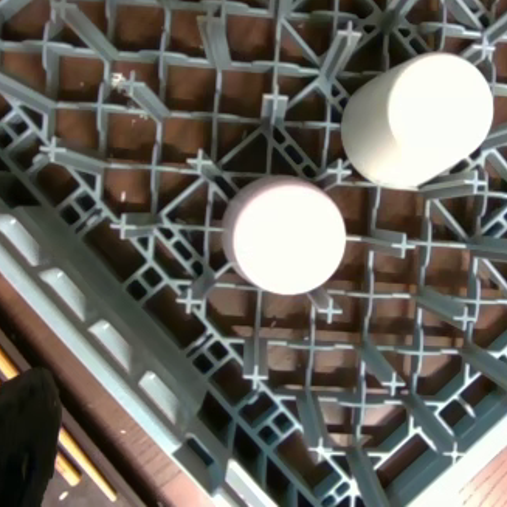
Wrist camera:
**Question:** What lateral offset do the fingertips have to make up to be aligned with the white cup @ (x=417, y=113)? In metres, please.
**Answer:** right 0.060 m

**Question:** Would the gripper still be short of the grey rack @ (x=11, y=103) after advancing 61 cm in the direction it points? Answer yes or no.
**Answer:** no

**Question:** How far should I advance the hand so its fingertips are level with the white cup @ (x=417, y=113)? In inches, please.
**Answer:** 7.3 in

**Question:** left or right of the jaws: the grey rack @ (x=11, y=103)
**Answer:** left

